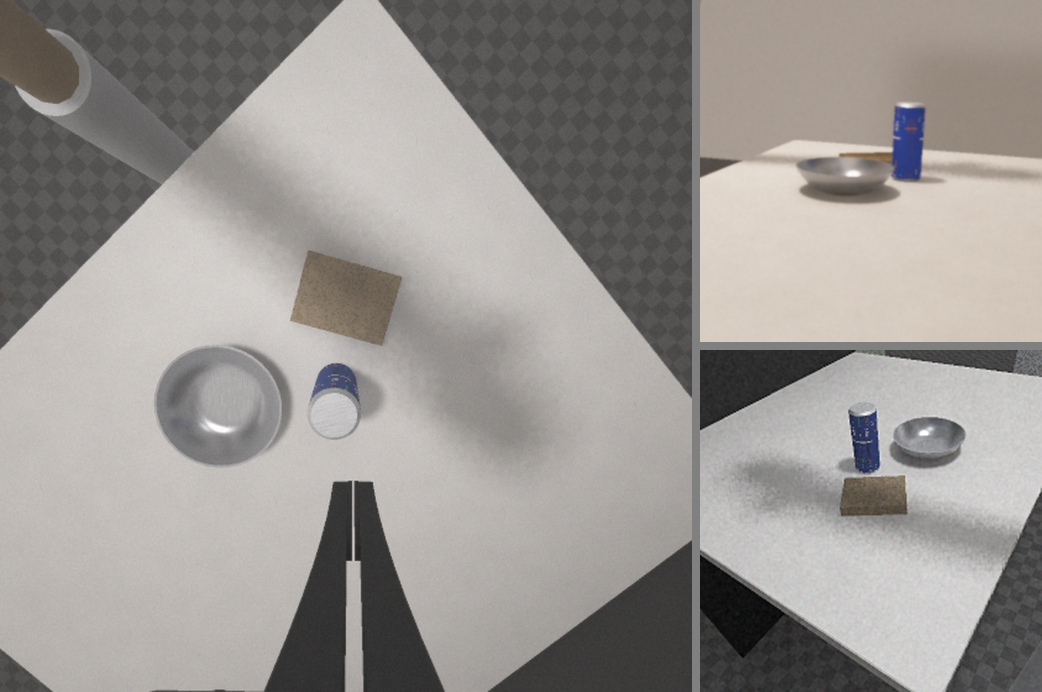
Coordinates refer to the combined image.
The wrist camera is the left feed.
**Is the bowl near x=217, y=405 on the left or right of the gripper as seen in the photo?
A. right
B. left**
B.

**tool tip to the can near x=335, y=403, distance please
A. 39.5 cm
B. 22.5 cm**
B.

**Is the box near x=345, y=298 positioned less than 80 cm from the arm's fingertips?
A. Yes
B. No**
A.

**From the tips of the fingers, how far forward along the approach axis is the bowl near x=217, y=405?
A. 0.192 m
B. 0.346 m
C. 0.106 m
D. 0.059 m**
B.

